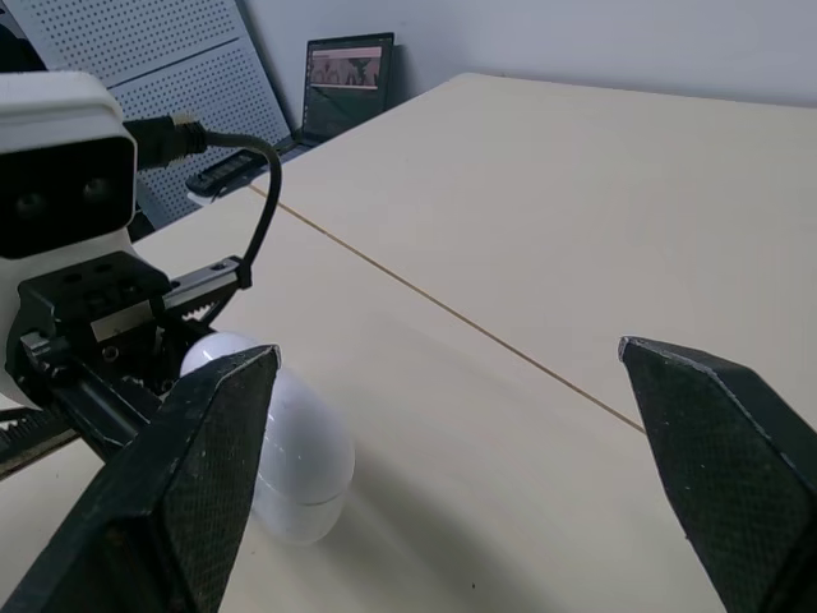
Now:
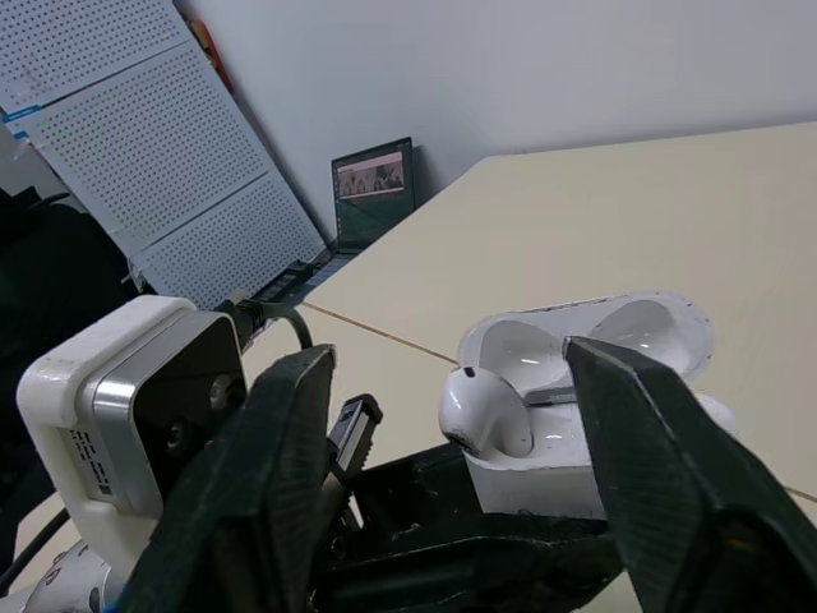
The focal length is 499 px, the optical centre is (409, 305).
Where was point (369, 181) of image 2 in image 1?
[343, 73]
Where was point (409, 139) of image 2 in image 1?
[391, 35]
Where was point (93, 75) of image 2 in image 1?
out of view
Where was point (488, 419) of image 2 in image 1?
moved
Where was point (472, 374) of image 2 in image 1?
moved
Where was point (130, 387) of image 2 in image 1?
out of view
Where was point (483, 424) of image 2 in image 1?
moved
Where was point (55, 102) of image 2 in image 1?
out of view
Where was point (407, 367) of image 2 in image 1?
[322, 253]
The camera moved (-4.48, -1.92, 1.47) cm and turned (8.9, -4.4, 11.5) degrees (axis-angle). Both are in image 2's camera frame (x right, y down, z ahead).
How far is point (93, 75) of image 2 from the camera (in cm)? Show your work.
In image 1: out of view, so can't triangulate
Estimated depth ≈ 111.3 cm
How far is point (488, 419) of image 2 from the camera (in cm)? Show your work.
In image 1: it moved, so can't triangulate
Estimated depth ≈ 10.1 cm
